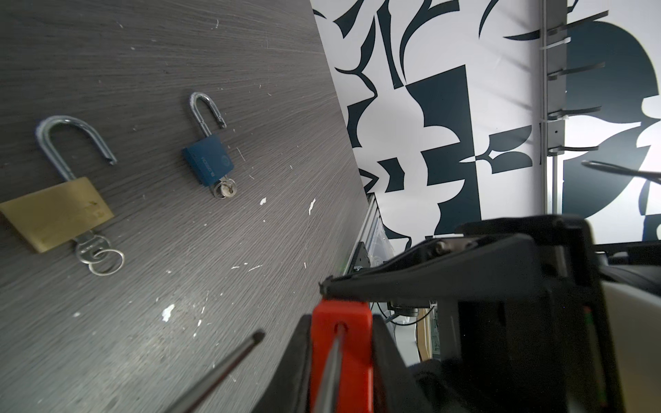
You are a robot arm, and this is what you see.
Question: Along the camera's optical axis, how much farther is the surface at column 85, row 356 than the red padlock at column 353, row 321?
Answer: 0.056 metres

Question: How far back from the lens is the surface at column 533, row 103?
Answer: 0.518 metres

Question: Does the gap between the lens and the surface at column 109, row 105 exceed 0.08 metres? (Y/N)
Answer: Y

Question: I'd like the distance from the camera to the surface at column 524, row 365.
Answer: 0.089 metres

